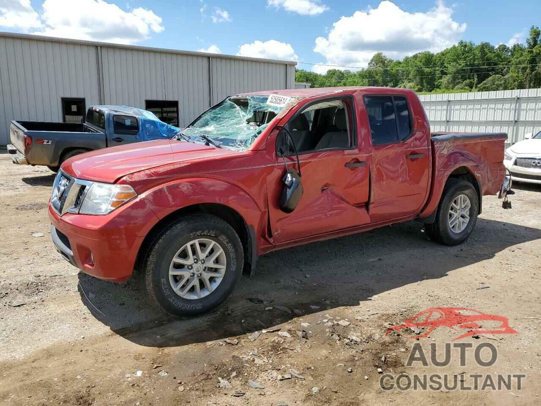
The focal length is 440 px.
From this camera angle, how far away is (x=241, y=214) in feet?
12.1

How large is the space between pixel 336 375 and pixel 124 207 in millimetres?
1909

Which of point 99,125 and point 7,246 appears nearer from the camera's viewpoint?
point 7,246

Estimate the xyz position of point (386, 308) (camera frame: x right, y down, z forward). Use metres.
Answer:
(1.03, 0.94, 3.87)

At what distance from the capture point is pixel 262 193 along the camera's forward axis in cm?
384

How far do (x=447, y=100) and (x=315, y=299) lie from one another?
24.7 m

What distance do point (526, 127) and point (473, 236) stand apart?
18040 millimetres

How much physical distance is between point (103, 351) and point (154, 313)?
0.63 metres

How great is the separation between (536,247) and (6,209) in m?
7.95

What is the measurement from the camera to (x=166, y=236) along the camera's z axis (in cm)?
332

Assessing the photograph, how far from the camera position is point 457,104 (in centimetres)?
2550

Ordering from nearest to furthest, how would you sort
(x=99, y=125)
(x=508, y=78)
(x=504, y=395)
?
(x=504, y=395) < (x=99, y=125) < (x=508, y=78)

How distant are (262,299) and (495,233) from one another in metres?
4.09

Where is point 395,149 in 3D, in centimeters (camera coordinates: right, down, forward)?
(137, -59, 476)

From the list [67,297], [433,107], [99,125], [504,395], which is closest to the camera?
[504,395]

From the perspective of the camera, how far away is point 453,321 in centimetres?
362

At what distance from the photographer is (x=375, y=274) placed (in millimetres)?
4707

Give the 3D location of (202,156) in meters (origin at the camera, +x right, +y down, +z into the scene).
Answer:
(-0.58, -0.40, 3.71)

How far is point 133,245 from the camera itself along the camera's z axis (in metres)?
3.24

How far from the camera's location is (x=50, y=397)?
262 centimetres

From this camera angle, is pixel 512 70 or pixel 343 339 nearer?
pixel 343 339

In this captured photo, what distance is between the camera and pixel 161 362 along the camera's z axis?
301 centimetres
